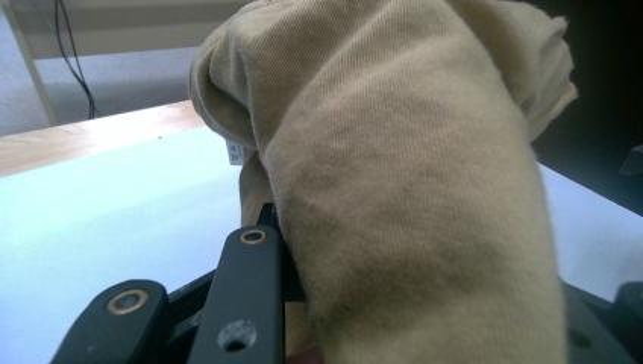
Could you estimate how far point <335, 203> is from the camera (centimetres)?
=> 7 cm.
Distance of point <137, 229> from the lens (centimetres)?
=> 27 cm.
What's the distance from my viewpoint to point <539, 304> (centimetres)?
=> 6 cm.
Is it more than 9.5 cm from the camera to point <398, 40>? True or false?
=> False.
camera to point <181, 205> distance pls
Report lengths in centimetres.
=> 29 cm.
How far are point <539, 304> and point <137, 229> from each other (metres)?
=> 0.28 m.
